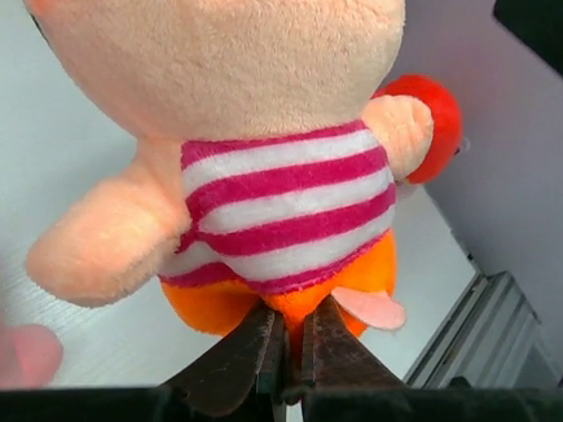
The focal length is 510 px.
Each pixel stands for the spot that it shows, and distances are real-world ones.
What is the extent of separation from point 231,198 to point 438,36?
567 millimetres

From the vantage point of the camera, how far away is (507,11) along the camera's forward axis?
204 millimetres

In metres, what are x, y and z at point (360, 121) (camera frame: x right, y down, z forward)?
(0.021, -0.024, 0.136)

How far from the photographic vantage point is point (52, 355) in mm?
282

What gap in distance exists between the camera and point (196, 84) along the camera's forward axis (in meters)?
0.11

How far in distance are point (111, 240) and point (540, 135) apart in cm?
58.3

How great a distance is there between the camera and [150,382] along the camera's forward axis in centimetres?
34.6

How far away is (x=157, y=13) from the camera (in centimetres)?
9.8

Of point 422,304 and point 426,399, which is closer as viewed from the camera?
point 426,399

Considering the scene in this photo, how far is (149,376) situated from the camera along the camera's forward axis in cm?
34.7

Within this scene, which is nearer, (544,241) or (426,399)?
(426,399)

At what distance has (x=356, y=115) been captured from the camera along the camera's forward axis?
0.427ft

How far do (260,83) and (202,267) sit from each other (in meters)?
0.05

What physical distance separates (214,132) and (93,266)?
38 millimetres

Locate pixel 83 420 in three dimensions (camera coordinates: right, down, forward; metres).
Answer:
(-0.013, 0.014, 0.033)

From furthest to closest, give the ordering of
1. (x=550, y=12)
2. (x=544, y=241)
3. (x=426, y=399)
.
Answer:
1. (x=544, y=241)
2. (x=550, y=12)
3. (x=426, y=399)

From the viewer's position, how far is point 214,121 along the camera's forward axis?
0.369ft

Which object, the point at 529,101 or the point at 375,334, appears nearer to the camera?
the point at 375,334

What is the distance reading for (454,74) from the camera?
60.8 centimetres

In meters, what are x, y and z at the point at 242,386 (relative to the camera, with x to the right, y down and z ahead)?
(-0.006, 0.027, 0.077)

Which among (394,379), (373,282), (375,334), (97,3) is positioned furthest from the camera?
(375,334)

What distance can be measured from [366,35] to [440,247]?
533 millimetres
